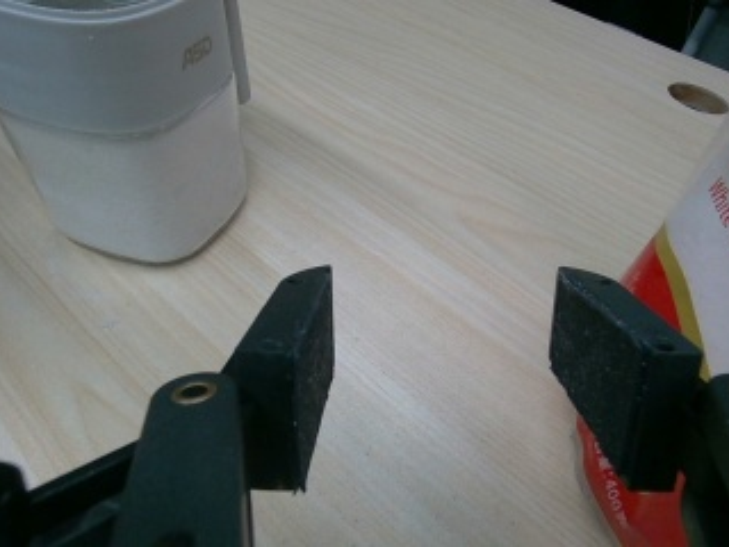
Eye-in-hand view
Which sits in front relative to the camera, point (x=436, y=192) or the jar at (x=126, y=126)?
The jar at (x=126, y=126).
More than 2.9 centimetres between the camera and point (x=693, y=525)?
Yes.
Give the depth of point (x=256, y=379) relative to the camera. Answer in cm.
~7.2 centimetres.
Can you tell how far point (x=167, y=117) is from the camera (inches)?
~6.8 inches.
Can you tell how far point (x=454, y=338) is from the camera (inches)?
~8.1 inches.
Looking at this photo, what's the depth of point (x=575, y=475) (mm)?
~170 millimetres.
